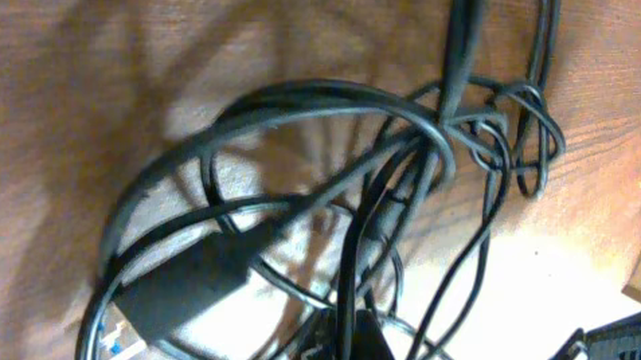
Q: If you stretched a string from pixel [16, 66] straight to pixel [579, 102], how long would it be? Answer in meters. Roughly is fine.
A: 0.29 m.
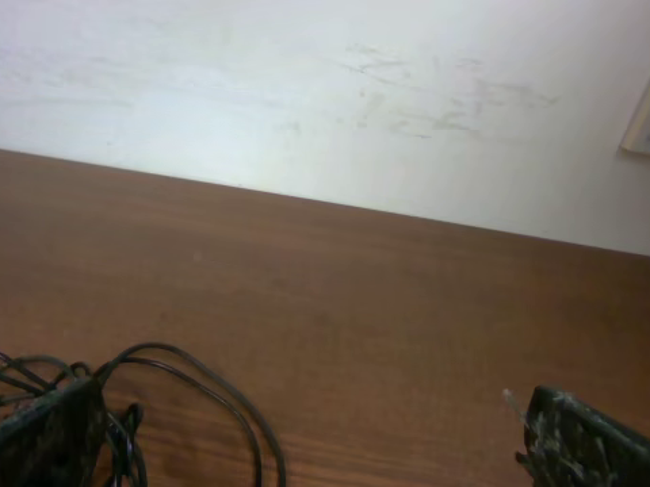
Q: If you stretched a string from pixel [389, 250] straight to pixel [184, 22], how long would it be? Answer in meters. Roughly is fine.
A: 0.38 m.
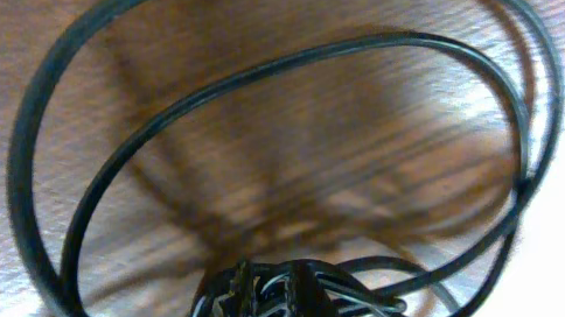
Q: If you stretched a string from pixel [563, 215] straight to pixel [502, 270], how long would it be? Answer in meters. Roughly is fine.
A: 0.03 m.
